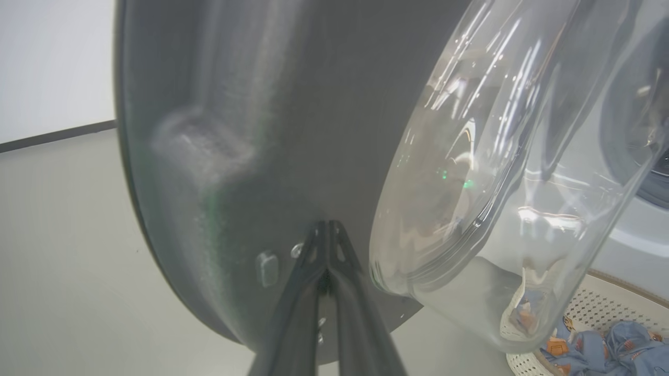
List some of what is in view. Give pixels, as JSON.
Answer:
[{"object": "door", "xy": [251, 130]}]

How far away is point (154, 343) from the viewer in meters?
0.51

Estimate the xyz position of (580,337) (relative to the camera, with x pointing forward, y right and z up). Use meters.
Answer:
(0.445, 0.454, -0.289)

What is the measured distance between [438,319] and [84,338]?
74.0 cm

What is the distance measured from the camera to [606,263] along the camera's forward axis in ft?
1.40

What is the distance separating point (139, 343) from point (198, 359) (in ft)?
0.44

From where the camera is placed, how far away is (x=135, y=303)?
56.6cm

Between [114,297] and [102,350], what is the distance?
120 millimetres

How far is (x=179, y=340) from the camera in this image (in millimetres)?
514

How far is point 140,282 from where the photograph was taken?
0.60 metres

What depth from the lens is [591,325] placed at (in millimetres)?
473

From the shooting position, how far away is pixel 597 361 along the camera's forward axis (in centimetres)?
41.2

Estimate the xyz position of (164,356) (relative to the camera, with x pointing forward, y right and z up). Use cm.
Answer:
(48.9, -33.5, -34.9)

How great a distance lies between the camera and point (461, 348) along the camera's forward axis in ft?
1.60
